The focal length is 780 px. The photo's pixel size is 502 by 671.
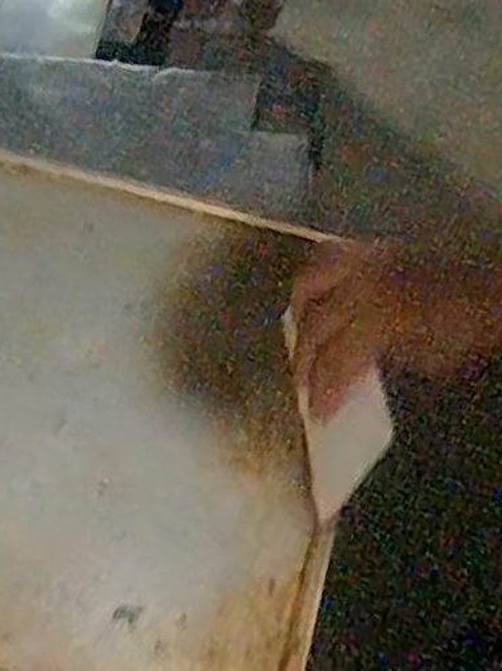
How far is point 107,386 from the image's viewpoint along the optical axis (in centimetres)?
47.9

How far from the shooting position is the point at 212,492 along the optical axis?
0.446 metres

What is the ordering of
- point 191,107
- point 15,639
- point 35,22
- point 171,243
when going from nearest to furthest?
point 15,639, point 171,243, point 191,107, point 35,22

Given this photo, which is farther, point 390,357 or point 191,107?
point 191,107

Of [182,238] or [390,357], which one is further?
[182,238]

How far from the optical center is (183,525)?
1.431 ft

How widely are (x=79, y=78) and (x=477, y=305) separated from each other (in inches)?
14.95

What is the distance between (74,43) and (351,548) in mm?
598

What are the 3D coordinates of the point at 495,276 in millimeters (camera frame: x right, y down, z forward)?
(135, -33, 439)

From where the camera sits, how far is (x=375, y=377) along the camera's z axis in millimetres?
450

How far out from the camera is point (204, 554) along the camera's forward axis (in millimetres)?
429

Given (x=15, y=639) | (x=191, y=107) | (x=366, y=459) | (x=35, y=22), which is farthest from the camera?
(x=35, y=22)

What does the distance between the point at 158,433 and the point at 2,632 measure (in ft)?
0.432

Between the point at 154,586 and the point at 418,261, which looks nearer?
the point at 154,586

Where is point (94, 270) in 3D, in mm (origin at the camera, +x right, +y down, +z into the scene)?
(-105, -44, 520)

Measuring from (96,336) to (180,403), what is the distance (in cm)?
7.1

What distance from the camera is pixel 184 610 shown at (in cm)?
41.4

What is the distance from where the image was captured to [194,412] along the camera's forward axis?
1.560ft

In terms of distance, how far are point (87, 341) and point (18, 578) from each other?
146mm

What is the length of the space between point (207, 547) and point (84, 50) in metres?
0.560

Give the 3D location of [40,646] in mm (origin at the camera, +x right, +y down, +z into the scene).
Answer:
(-104, 152, 397)

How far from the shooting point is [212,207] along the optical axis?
55.8cm

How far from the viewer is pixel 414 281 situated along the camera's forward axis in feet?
1.510
